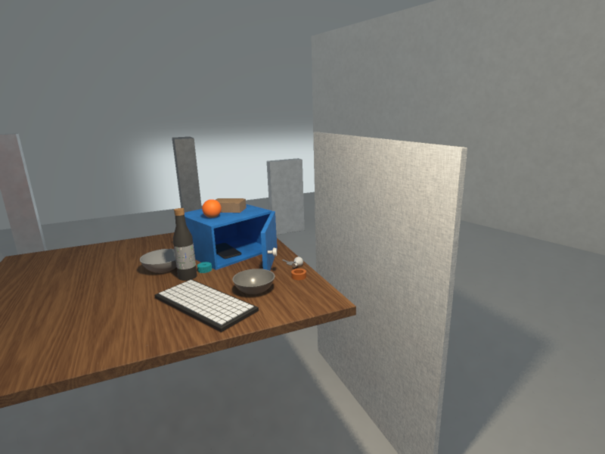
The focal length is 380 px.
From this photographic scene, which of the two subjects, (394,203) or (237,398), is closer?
(394,203)

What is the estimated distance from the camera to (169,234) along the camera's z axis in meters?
1.700

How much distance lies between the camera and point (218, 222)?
1315 millimetres

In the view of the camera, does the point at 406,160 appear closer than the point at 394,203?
Yes

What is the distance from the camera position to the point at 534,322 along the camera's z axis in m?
2.475

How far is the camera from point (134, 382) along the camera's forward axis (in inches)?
80.37

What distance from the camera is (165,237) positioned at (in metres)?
1.662

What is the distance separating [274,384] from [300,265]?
3.212 feet

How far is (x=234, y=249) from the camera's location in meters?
1.454

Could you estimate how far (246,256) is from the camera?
4.612 feet

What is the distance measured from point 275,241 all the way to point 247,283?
285 mm

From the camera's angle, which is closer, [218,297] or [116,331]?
[116,331]

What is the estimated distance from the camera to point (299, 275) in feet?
3.973

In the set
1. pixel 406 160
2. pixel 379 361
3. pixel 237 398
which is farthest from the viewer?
pixel 237 398

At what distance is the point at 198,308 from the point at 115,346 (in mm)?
217

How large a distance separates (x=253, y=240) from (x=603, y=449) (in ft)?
5.485

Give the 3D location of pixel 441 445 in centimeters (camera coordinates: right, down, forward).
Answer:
(58.4, 91.9, 161.0)

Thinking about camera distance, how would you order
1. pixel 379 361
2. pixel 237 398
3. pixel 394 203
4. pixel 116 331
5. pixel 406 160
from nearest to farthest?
pixel 116 331 < pixel 406 160 < pixel 394 203 < pixel 379 361 < pixel 237 398

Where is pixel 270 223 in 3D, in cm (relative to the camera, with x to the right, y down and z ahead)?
(-11.0, -1.2, 130.4)

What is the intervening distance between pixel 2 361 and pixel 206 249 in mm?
621

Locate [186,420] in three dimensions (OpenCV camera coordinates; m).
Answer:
(-0.541, 0.900, 1.781)

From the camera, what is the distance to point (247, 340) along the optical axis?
3.091ft

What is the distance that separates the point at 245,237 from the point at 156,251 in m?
0.366
